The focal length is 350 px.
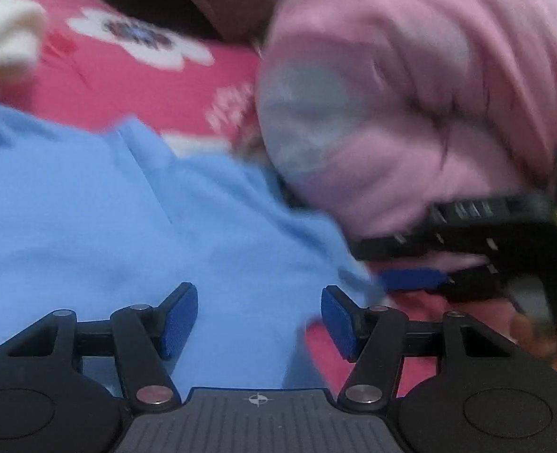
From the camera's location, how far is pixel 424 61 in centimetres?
22.0

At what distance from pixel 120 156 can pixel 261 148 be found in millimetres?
135

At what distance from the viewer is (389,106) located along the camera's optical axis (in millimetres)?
255

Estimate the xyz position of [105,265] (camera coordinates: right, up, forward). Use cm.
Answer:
(-8.3, -1.9, 15.6)

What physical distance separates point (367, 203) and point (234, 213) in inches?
4.57

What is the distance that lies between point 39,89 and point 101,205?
0.469ft

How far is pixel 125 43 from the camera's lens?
389mm

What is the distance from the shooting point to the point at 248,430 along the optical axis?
5.5cm

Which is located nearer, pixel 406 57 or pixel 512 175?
pixel 406 57

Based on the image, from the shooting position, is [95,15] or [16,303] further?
[95,15]

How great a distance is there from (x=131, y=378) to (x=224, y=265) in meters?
0.128

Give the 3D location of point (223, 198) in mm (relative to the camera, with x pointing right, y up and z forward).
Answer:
(-35, 18, 224)

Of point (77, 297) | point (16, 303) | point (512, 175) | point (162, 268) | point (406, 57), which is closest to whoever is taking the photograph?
point (16, 303)

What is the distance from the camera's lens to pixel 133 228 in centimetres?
18.2

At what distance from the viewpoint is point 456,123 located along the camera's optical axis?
27.3 centimetres

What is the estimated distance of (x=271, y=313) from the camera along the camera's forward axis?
0.598 feet

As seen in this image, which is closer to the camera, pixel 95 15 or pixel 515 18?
pixel 515 18

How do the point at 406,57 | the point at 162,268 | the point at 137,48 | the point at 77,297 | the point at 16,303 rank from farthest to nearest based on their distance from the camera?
the point at 137,48 > the point at 406,57 > the point at 162,268 > the point at 77,297 > the point at 16,303

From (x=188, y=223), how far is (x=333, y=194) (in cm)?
12.7

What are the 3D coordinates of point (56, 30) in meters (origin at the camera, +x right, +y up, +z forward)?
(-0.268, 0.236, 0.317)

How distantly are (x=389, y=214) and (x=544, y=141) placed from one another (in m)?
0.157

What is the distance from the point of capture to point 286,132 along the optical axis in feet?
0.865

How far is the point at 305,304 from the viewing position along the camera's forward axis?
0.194 metres
